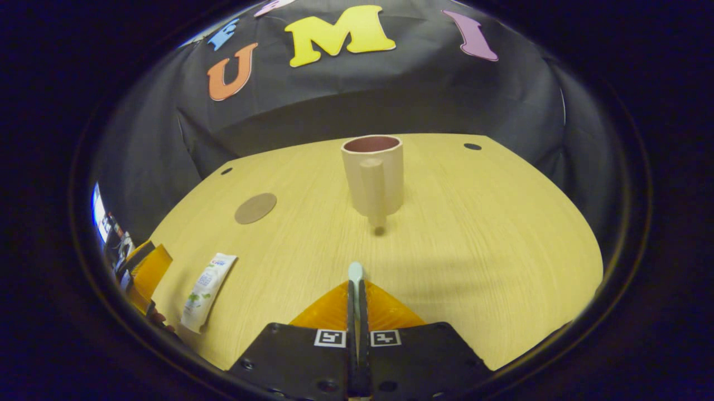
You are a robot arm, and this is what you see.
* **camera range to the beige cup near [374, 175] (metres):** 0.157
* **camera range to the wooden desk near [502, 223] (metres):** 0.192
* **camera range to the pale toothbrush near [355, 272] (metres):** 0.161
